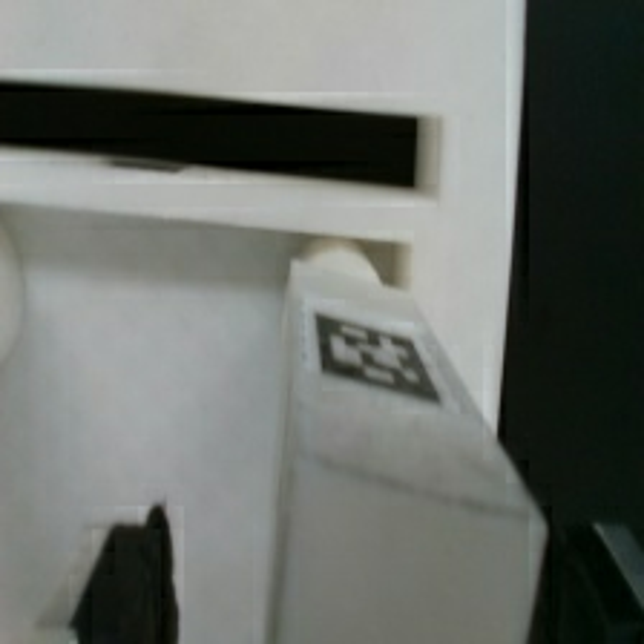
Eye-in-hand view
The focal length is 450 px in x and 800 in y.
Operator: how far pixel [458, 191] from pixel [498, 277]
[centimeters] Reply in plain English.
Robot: The distance separating pixel [458, 191] and pixel [498, 277] is roughly 1.8cm.
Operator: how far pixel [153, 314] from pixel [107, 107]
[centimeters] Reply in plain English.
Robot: The distance separating pixel [153, 314] and pixel [107, 107] is roughly 3.9cm.
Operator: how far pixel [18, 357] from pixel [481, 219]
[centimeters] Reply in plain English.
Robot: The distance separating pixel [18, 357] and pixel [481, 219] is roughly 14.9cm.
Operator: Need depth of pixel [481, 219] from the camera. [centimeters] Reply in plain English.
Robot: In this image, the depth of pixel [481, 219] is roughly 12.2cm.
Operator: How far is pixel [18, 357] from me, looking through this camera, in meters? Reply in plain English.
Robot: Pixel [18, 357] sits 0.152m from the camera.
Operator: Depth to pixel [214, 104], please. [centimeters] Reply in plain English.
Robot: The distance from the camera to pixel [214, 104] is 14.2cm.
